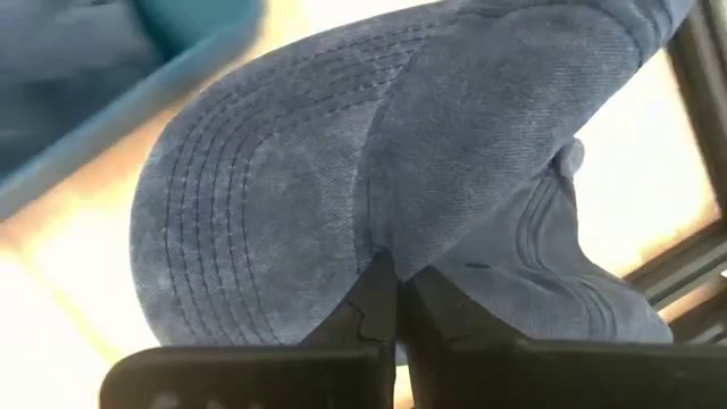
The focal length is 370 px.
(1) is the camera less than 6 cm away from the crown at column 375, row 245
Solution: no
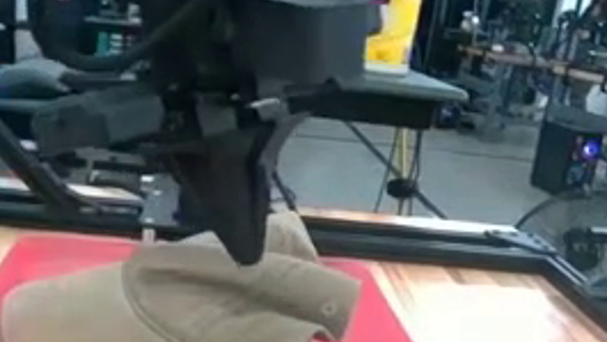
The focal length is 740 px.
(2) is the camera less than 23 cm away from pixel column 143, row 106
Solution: no
